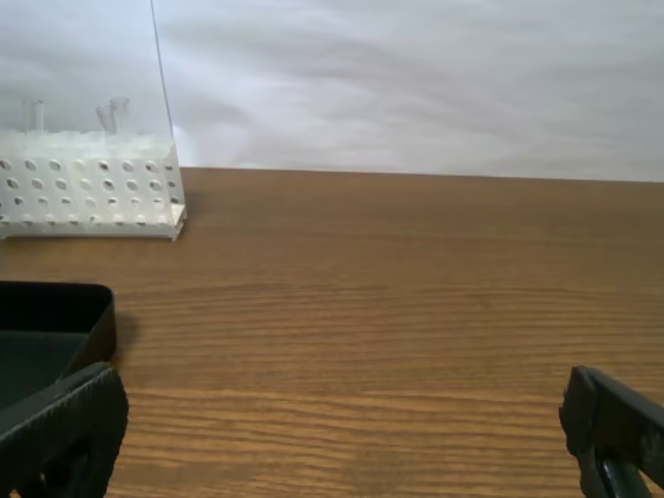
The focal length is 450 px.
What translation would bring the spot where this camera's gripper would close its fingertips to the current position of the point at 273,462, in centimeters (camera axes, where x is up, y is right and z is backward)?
(-9.2, -3.6, -16.2)

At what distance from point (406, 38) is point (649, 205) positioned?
0.37 metres

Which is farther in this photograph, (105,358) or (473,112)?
(473,112)

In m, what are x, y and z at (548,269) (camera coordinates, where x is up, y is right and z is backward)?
(-0.020, 0.213, -0.438)

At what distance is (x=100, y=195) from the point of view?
443 millimetres

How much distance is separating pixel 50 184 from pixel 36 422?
431mm

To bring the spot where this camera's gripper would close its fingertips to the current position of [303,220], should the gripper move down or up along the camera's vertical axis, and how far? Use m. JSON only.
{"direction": "up", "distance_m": 0.063}

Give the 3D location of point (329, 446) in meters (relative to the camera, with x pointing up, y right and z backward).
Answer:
(-0.118, -0.001, -0.270)

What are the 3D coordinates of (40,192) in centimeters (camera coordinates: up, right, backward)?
(5.4, -27.9, -44.0)

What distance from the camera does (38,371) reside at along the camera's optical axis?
0.32 m

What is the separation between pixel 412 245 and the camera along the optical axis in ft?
1.53

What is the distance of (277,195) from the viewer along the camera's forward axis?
560 mm

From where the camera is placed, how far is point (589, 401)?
0.09 m

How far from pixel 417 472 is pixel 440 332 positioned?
0.406 feet

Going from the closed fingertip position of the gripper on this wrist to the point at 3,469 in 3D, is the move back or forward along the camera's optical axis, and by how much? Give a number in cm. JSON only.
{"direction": "back", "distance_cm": 3.1}

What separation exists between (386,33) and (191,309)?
390 millimetres

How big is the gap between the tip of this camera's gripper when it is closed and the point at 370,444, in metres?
0.19

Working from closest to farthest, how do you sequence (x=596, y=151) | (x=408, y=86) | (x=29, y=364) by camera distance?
(x=29, y=364) < (x=408, y=86) < (x=596, y=151)

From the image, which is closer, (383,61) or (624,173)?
(383,61)

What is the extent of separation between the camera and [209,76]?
0.57 meters

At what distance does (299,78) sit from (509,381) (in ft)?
1.41

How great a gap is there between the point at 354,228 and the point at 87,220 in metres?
0.27

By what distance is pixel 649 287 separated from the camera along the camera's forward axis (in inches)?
16.37

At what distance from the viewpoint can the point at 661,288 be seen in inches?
16.30

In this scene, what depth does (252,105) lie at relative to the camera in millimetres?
587

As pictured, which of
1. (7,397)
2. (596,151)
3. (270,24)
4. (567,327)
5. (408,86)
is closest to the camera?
(7,397)
